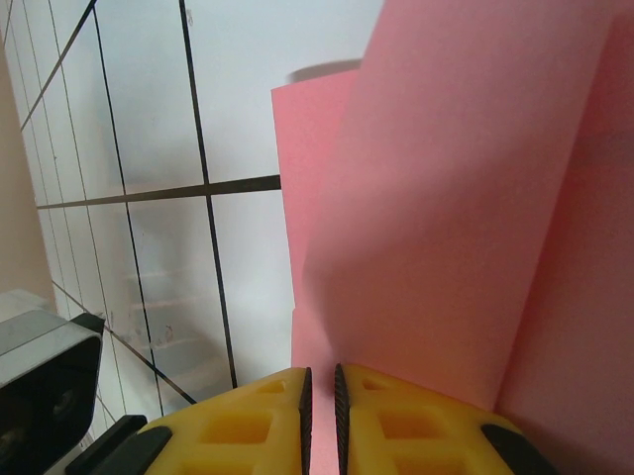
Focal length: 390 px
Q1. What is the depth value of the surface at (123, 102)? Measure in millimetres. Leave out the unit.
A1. 189

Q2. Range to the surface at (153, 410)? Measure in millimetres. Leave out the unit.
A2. 249

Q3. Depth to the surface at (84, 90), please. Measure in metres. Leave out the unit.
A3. 0.237

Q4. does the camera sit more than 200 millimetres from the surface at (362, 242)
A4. no

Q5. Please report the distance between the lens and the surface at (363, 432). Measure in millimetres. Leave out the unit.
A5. 61

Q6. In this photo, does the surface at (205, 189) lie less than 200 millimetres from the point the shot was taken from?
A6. yes

